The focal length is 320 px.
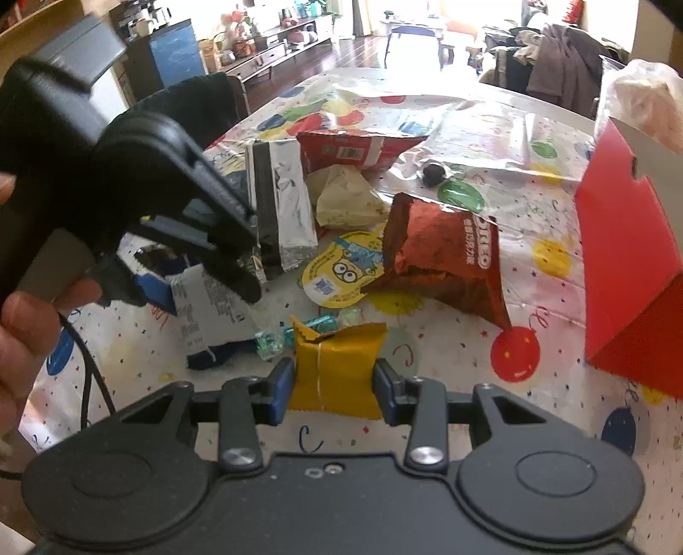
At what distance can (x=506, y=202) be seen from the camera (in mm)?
266

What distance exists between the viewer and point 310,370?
130 mm

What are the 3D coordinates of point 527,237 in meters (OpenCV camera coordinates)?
(0.168, -0.047, 0.239)

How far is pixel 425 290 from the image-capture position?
7.72 inches

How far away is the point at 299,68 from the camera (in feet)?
9.17

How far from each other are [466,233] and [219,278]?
0.15m

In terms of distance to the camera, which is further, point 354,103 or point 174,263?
point 354,103

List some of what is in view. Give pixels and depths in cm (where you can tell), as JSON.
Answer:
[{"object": "tabletop", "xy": [555, 410]}, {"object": "yellow packet", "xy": [335, 369], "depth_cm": 12.8}]

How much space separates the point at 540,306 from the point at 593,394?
0.08 metres

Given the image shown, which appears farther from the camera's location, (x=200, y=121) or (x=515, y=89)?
(x=515, y=89)

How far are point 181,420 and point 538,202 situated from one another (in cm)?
33.5

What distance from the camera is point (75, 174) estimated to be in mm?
82

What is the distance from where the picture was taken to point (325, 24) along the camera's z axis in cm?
301.7

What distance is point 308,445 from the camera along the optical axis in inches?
6.59

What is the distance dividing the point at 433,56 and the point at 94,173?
12.998 ft

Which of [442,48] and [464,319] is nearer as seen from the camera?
[464,319]

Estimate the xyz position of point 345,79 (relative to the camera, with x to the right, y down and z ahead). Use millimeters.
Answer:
(19, -377, 476)

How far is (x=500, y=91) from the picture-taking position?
440 mm
